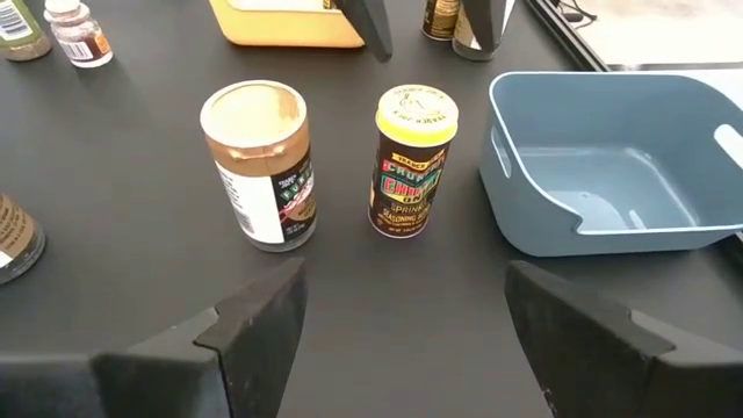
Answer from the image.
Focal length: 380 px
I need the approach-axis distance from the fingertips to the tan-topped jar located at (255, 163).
Around 102 mm to go.
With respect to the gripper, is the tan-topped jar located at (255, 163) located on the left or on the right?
The tan-topped jar located at (255, 163)? left.
